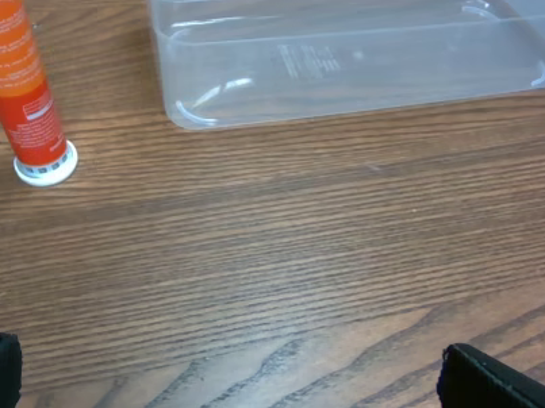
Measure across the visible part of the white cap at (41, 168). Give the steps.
True size ≈ 3.3 cm
Opposite edges: (18, 176), (77, 157)
Size in the image = sqrt((77 - 18)^2 + (176 - 157)^2) = 62 px
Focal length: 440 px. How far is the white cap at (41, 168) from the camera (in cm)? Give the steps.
Depth = focal length * true size / size in the image = 440 * 3.3 / 62 = 23.4 cm
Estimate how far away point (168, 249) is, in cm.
22.4
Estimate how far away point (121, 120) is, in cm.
27.4
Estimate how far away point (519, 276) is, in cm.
22.5
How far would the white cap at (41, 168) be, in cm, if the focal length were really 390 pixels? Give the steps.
Depth = focal length * true size / size in the image = 390 * 3.3 / 62 = 20.8 cm
